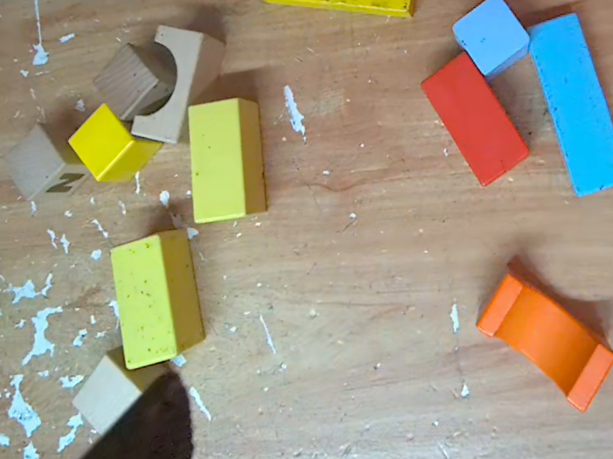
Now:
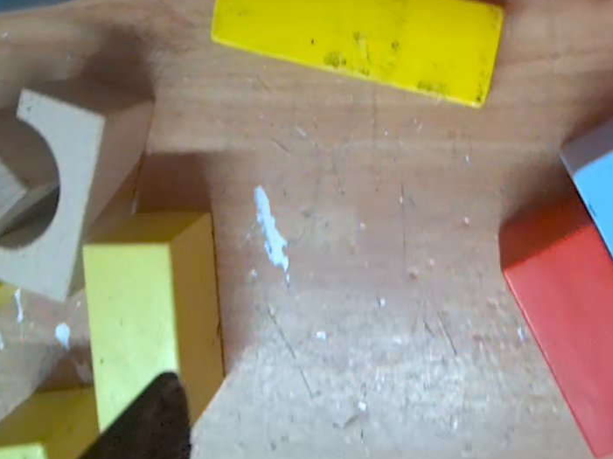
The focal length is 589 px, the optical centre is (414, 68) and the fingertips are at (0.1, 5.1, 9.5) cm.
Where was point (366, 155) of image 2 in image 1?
[348, 58]
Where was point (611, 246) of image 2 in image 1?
[477, 62]
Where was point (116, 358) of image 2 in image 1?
[206, 171]
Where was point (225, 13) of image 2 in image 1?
out of view
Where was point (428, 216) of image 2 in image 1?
[385, 88]
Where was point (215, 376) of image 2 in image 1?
[261, 208]
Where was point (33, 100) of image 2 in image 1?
[164, 29]
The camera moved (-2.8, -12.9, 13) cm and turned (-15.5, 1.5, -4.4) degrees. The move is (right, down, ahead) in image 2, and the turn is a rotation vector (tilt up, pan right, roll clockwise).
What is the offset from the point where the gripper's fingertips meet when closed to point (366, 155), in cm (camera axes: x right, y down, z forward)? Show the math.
Same point in image 1: (348, 58)
Lens distortion: small
With the camera's turn undone = (348, 58) rotated by (15.5, -1.5, 4.4) degrees = (336, -112)
Shift in y = -112 - 155 = -267 px
Pixels from centre = -112 - 68 = -180 px
Depth = (focal length * move down - pixels from centre * move ahead) / shift = (589 * (-12.9) - (-180) * 13) / (-267) = (-7598.1 - (-2340)) / (-267) = -5258.1 / (-267) = 19.7 cm
Right of the camera ≈ -1.6 cm
Down from the camera ≈ 2.7 cm
From the fingertips = (right, down, depth) - fingertips = (-1.6, 2.7, 19.7) - (0.1, 5.1, 9.5) = (-1.7, -2.4, 10.2) cm
Between the fingers? no
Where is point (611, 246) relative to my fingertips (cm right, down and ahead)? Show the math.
Same point in image 1: (477, 62)
Lens distortion: small
With the camera's turn undone = (477, 62) rotated by (15.5, -1.5, 4.4) degrees = (470, -97)
Shift in y = -97 - 246 = -343 px
Pixels from centre = -97 - 68 = -165 px
Depth = (focal length * move down - pixels from centre * move ahead) / shift = (589 * (-12.9) - (-165) * 13) / (-343) = (-7598.1 - (-2145)) / (-343) = -5453.1 / (-343) = 15.9 cm
Right of the camera ≈ 5.3 cm
Down from the camera ≈ 4.5 cm
From the fingertips = (right, down, depth) - fingertips = (5.3, 4.5, 15.9) - (0.1, 5.1, 9.5) = (5.2, -0.6, 6.4) cm
Between the fingers? no
